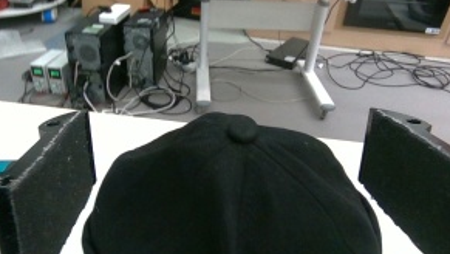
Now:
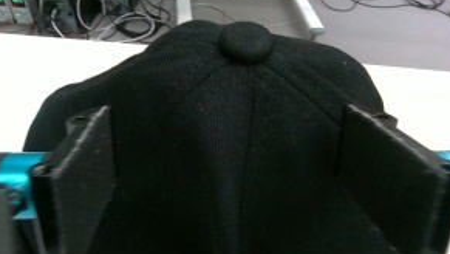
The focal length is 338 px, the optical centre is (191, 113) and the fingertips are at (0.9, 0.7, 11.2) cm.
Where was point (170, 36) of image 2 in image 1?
[198, 123]
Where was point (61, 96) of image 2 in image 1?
[127, 158]
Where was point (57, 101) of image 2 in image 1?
[125, 161]
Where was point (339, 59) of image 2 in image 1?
[301, 141]
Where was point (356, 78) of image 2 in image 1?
[315, 152]
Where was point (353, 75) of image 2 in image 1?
[312, 151]
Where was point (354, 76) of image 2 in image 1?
[314, 151]
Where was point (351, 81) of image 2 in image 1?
[310, 154]
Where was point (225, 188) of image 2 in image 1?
[229, 214]
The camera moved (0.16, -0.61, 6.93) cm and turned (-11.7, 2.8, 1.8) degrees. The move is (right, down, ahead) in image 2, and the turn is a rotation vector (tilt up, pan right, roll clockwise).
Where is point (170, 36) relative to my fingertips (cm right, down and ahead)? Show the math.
Match in image 1: (198, 123)
Lens distortion: small
With the camera's turn undone = (198, 123) rotated by (11.7, -2.8, -1.8) degrees = (181, 53)
Parallax in y = 53 - 36 = 17 px
Pixels from centre = 53 - 113 = -60 px
Depth = (focal length * move down - pixels from centre * move ahead) / parallax = (338 * (-0.61) - (-60) * 6.93) / 17 = (-206.18 - (-415.8)) / 17 = 209.62 / 17 = 12.3 cm
Right of the camera = (x - centre x) * depth / focal length = (170 - 191) * 12.3 / 338 = -0.8 cm
Down from the camera = (y - centre y) * depth / focal length = (36 - 113) * 12.3 / 338 = -2.8 cm
Offset = (right, down, depth) - fingertips = (-0.8, -2.8, 12.3) - (0.9, 0.7, 11.2) = (-1.7, -3.5, 1.1) cm
Between the fingers? no
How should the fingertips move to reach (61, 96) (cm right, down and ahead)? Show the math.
Match in image 1: (127, 158)
Lens distortion: small
With the camera's turn undone = (127, 158) rotated by (11.7, -2.8, -1.8) degrees = (111, 91)
Parallax in x = 111 - 61 = 50 px
Pixels from centre = 111 - 191 = -80 px
Depth = (focal length * move right - pixels from centre * move ahead) / parallax = (338 * 0.16 - (-80) * 6.93) / 50 = (54.08 - (-554.4)) / 50 = 608.48 / 50 = 12.2 cm
Right of the camera = (x - centre x) * depth / focal length = (61 - 191) * 12.2 / 338 = -4.7 cm
Down from the camera = (y - centre y) * depth / focal length = (96 - 113) * 12.2 / 338 = -0.6 cm
Offset = (right, down, depth) - fingertips = (-4.7, -0.6, 12.2) - (0.9, 0.7, 11.2) = (-5.6, -1.3, 1.0) cm
Between the fingers? no
